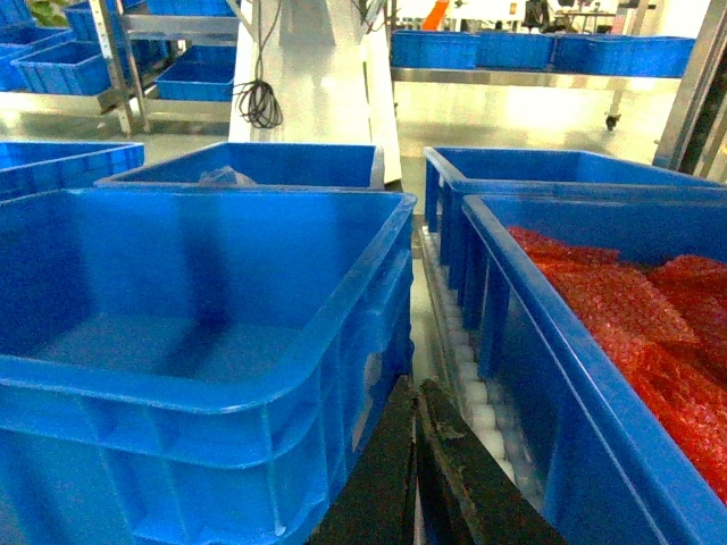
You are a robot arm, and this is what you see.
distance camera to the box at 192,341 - 51.2 cm.
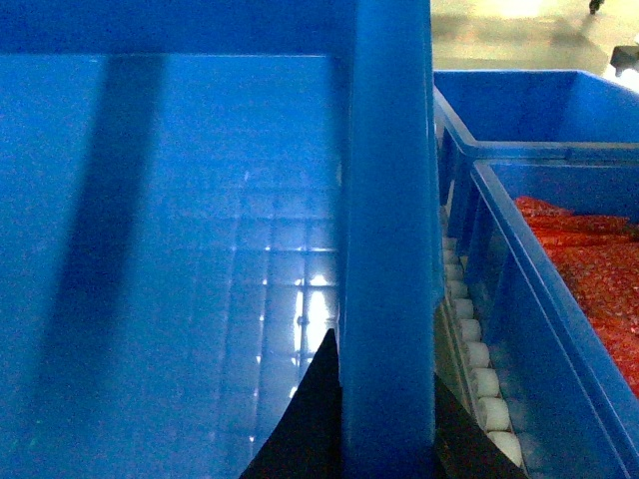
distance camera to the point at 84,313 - 23.7 cm.
